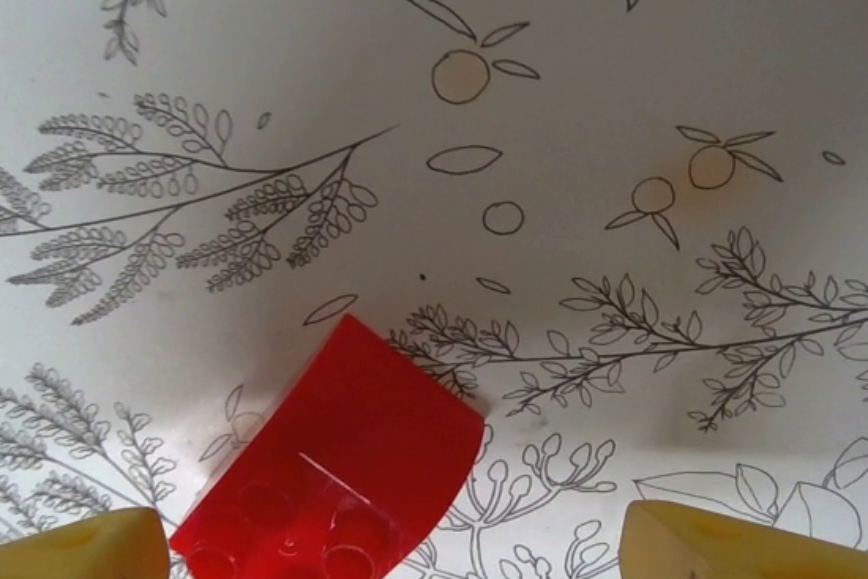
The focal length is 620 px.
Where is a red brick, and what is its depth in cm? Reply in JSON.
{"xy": [335, 496], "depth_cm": 10.1}
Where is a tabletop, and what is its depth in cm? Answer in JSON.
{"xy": [193, 46], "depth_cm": 9.6}
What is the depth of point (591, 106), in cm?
9.2
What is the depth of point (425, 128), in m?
0.10
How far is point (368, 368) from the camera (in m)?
0.10
